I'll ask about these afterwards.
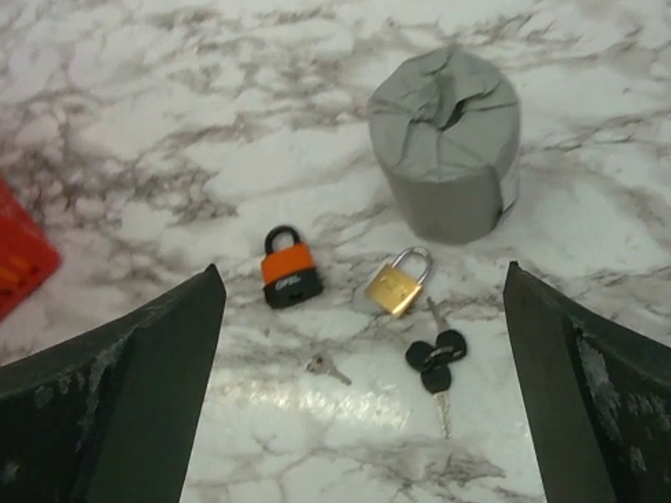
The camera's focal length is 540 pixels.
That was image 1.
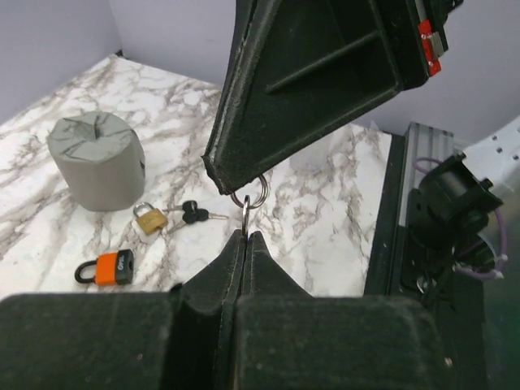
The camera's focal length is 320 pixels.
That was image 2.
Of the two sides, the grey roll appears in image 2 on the left.
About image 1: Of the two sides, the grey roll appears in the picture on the right.
